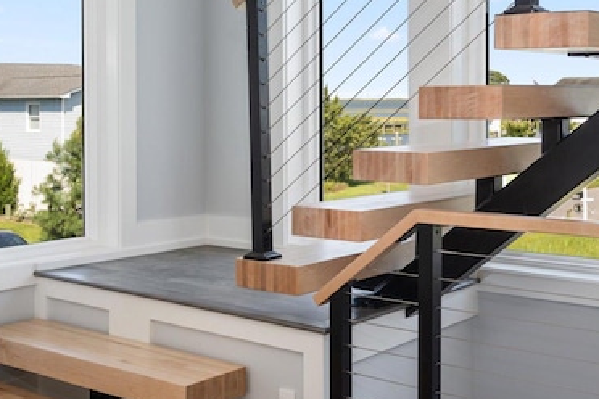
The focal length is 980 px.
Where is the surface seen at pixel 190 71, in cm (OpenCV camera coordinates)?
(-52, -61, 470)

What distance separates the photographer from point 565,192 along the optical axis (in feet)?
8.98

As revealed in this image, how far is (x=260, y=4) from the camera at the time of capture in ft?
10.00

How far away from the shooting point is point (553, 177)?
2745 mm

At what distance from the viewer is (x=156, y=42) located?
4.53 meters

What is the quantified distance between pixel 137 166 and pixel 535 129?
5.90 ft

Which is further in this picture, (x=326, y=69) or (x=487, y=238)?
(x=326, y=69)

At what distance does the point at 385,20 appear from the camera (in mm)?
4078

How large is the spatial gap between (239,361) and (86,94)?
1672 millimetres

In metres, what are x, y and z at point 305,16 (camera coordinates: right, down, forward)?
(0.03, -0.83, 4.41)

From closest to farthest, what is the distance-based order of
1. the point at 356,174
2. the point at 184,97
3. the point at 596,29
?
the point at 596,29
the point at 356,174
the point at 184,97

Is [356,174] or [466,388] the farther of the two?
[466,388]

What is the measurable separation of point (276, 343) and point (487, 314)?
1.04 m

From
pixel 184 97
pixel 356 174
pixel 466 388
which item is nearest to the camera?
pixel 356 174

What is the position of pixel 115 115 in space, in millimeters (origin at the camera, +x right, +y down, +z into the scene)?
(-815, -376, 4390)

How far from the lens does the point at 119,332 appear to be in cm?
378

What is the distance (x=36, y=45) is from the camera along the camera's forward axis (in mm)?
4246

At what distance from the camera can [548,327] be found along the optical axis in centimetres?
361

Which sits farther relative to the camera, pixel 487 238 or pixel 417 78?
pixel 417 78

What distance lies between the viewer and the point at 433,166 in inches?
104

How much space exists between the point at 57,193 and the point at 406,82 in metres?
1.60

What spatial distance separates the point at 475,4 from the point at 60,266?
2.03 m

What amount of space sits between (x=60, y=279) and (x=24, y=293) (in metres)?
0.20
